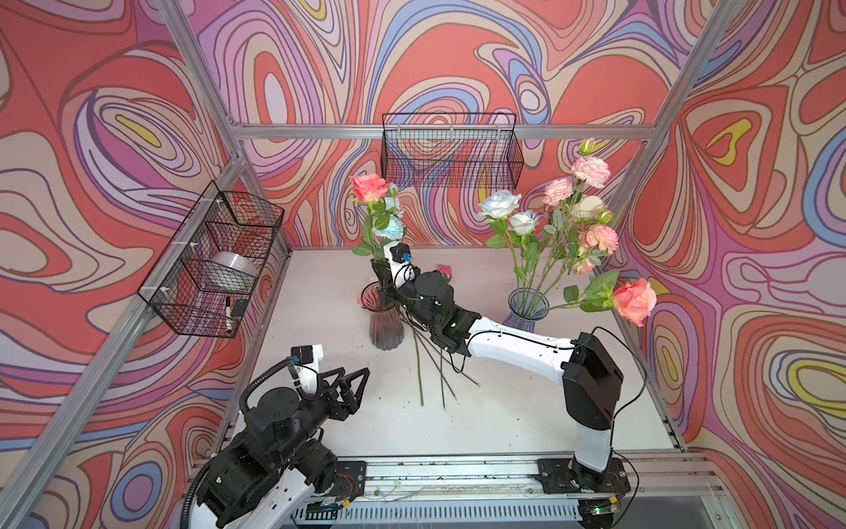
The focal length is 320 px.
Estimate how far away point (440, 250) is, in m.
1.272
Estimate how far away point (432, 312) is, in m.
0.614
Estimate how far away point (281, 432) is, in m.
0.467
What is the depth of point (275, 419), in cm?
45.0
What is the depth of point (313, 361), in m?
0.573
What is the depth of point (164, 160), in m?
0.689
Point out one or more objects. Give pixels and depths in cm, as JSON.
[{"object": "blue white rose stem", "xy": [521, 225], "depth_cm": 74.4}, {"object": "pink carnation stem", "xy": [565, 193], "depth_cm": 69.9}, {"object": "purple glass vase", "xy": [527, 305], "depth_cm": 84.5}]
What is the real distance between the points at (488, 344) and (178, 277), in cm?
65.4
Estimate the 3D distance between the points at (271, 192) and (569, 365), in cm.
102.7
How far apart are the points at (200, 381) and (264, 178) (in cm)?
62.4
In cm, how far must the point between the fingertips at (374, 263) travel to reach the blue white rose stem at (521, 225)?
35.1
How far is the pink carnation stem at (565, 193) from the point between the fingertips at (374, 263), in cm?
44.7
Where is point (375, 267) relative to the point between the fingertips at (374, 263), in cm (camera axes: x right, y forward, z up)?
0.4, -1.4, -1.0
